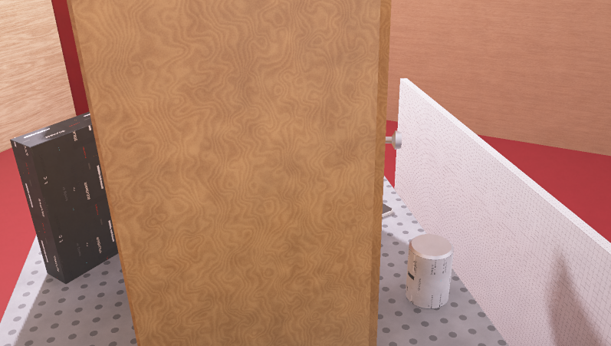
Looking at this photo, is the can at column 428, row 271 farther from the camera than the surface at column 98, row 239?
1: Yes
2: No
2
Given the surface at column 387, row 170 and the surface at column 556, row 338, return the one closer to the camera.
1: the surface at column 556, row 338
2: the surface at column 387, row 170
1
What's the extra depth of the surface at column 407, row 226 beyond the box at column 66, row 196?
1: 198 mm
2: 99 mm
1
Along the viewing direction, how far away is the surface at column 299, row 169?
1: 399 mm
2: 246 mm
3: 649 mm
4: 1054 mm
3
Tell me the distance from the viewpoint to the surface at column 61, row 211.
1: 251 mm
2: 1008 mm
3: 125 mm
4: 503 mm
2
Distance of the surface at column 50, row 265 from the lens?
1: 2279 mm
2: 1062 mm
2
